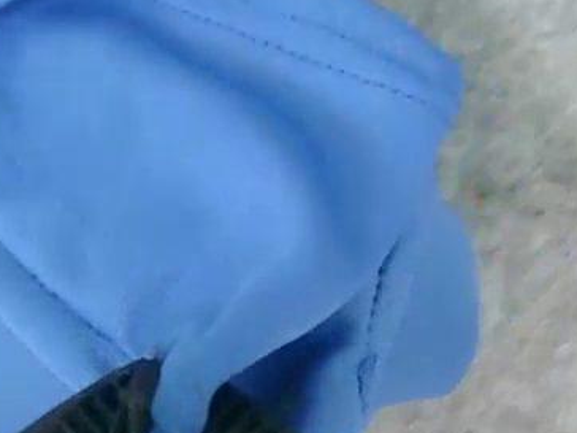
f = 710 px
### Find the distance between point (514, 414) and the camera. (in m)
0.246m, roughly.

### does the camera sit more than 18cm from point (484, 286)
Yes

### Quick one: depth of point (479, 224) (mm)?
Approximately 222mm.

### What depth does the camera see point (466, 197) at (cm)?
Point (466, 197) sits about 21.9cm away.

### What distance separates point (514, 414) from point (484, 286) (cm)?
~5.1cm

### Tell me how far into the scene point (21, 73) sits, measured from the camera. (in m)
Looks like 0.169m.

